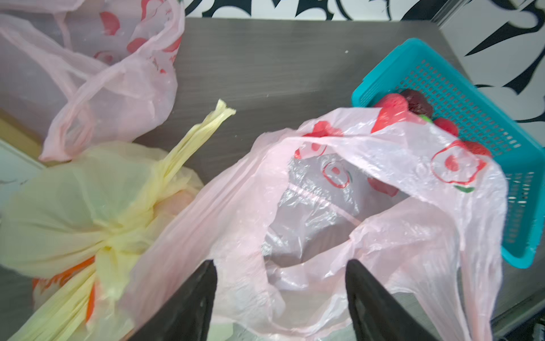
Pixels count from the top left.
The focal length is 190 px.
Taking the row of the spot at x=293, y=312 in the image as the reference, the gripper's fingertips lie above it.
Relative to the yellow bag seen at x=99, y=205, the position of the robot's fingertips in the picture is lower.
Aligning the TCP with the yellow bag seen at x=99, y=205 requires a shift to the left.
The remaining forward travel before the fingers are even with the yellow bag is 7.6 centimeters.
